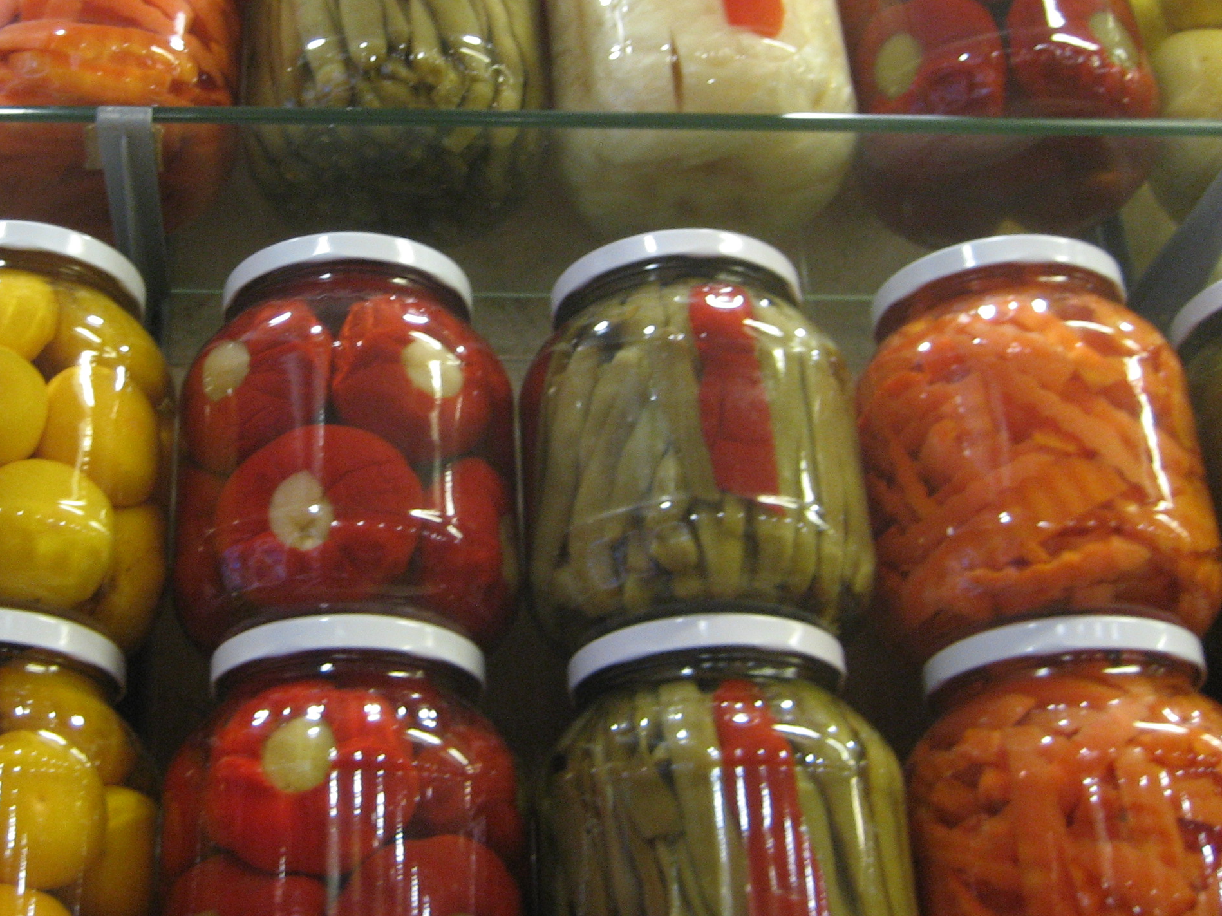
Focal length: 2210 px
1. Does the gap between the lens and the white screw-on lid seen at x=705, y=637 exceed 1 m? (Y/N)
N.
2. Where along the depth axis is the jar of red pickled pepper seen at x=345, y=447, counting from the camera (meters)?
Approximately 0.877 m.
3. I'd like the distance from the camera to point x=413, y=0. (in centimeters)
Approximately 99.8 cm.
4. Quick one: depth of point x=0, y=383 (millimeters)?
Approximately 890 mm.
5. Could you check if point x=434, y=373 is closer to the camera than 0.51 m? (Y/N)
N.
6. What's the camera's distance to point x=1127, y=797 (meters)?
Approximately 0.810 m.
